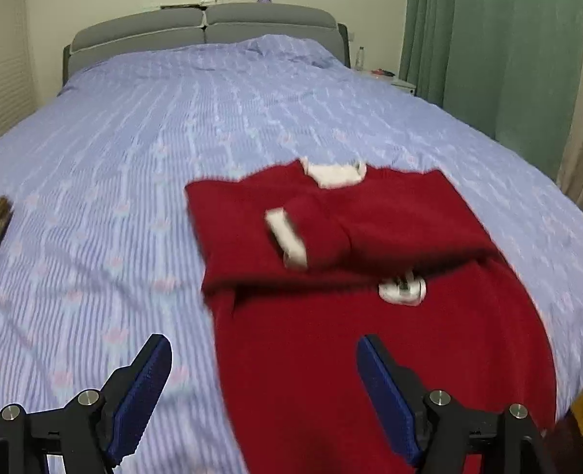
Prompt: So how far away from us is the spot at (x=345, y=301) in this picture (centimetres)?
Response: 25.2

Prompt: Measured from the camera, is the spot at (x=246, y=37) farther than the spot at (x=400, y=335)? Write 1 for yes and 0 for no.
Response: 1

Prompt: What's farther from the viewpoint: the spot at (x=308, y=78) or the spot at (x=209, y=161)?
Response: spot at (x=308, y=78)

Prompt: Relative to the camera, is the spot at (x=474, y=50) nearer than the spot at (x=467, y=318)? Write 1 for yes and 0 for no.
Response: 0

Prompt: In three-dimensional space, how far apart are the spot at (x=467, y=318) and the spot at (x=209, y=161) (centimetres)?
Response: 37.4

